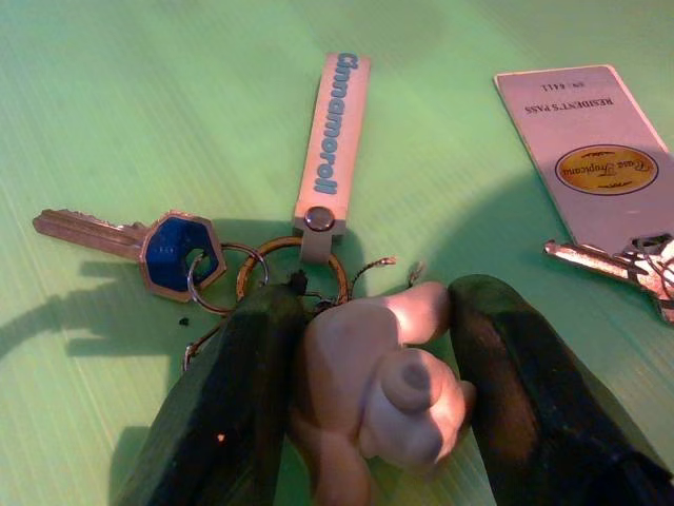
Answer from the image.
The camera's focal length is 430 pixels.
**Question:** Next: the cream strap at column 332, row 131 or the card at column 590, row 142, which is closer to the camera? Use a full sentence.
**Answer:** Looking at the cream strap at column 332, row 131 and the card at column 590, row 142, what sits nearer the lens is the cream strap.

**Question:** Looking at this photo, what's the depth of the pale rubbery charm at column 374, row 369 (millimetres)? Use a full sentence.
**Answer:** From the lens, the pale rubbery charm at column 374, row 369 is about 84 millimetres away.

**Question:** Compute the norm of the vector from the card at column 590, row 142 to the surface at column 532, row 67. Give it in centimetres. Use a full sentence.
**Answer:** distance from the card at column 590, row 142 to the surface at column 532, row 67 is roughly 4.3 centimetres

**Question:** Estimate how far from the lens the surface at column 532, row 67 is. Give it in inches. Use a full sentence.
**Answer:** In this image, the depth of the surface at column 532, row 67 is roughly 6.9 inches.

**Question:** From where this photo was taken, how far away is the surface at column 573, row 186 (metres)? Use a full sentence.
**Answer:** Relative to the camera, the surface at column 573, row 186 sits at a depth of 0.147 metres.

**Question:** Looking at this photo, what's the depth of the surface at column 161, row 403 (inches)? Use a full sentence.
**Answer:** The z-distance from the camera to the surface at column 161, row 403 is 4.0 inches.

